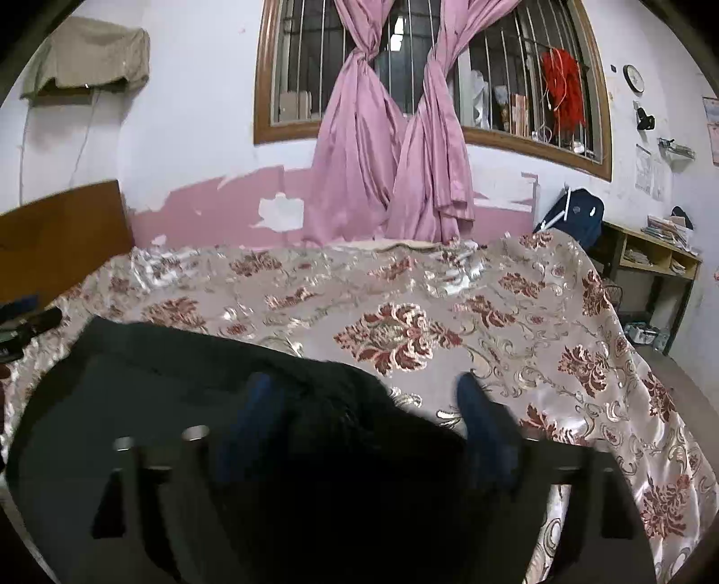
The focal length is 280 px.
- Work out how far the spot at [430, 97] is from the camera's viewpoint. (Unit: cm) Digits only.
= 85.0
- Tell me the distance between the camera and the spot at [333, 122]. (Unit: cm) Digits only.
= 91.7
- Now determine: the spot at [303, 318] or the spot at [525, 189], which is farther from the camera?
= spot at [525, 189]
- What's the spatial distance between the spot at [393, 242] and the spot at [525, 189]? (Unit: cm) Digits only.
= 66.3
- How far from the camera would you say the spot at [393, 242] is? (Unit: cm) Digits only.
= 104.4
